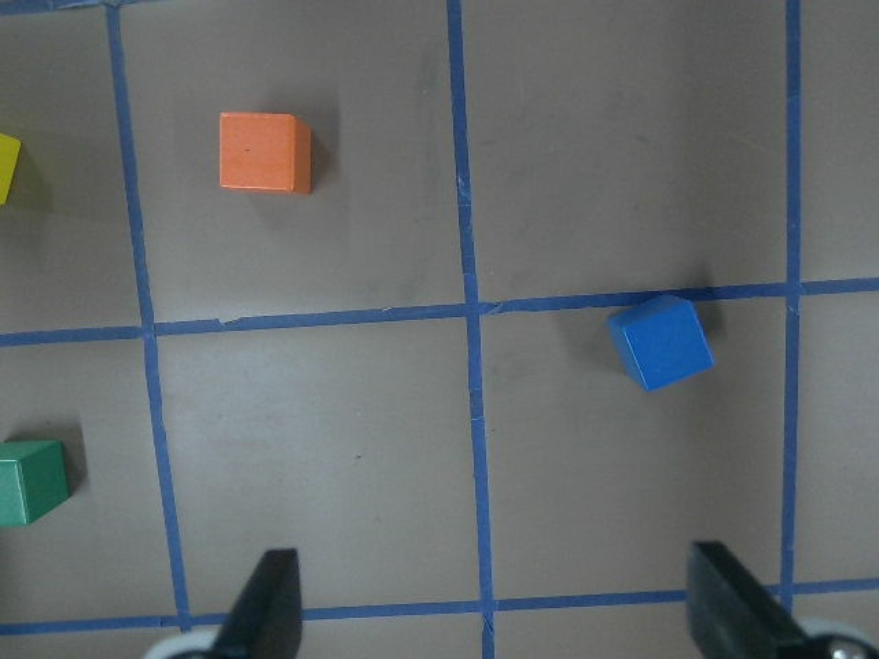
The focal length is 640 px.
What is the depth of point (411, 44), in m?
0.45
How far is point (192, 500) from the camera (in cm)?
50.1
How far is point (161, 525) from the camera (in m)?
0.50
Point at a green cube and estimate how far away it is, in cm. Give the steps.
Position in the image: (32, 466)
Edges: (34, 441), (34, 521)
Size in pixels = 521 − 441 = 80 px
Actual size ≈ 5.9 cm
Distance = focal length × actual size ÷ size in pixels = 640 × 5.9 ÷ 80 = 47.2 cm
